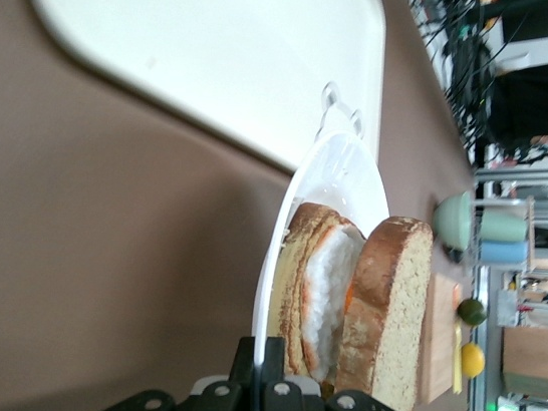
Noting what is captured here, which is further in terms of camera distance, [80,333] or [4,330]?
[80,333]

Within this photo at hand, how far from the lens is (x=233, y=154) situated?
26.4 centimetres

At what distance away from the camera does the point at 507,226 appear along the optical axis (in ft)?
3.322

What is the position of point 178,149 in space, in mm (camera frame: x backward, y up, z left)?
(-224, 32, 54)

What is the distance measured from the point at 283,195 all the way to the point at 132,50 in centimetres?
15.8

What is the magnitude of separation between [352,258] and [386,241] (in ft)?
0.075

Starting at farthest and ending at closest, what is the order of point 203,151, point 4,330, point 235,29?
point 235,29
point 203,151
point 4,330

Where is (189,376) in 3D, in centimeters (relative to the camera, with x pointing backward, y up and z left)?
(-22.8, -10.1, 5.0)

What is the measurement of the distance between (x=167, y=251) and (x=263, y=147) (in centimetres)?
11.0

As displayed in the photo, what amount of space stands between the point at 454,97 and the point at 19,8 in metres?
1.015

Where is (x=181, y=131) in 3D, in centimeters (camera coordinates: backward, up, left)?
(-22.6, 4.2, 5.3)

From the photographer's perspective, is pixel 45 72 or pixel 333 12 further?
pixel 333 12

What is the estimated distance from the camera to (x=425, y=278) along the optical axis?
8.61 inches

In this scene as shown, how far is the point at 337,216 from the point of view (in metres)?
0.208

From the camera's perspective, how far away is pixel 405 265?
7.23 inches

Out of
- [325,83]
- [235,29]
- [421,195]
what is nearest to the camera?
[235,29]

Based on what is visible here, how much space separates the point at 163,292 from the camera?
0.698ft

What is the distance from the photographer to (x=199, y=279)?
0.775ft

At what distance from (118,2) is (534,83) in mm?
1781

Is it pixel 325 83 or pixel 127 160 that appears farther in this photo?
pixel 325 83

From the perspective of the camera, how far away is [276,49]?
30.5 centimetres

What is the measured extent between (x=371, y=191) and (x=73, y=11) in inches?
7.73

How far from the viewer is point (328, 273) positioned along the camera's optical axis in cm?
18.6
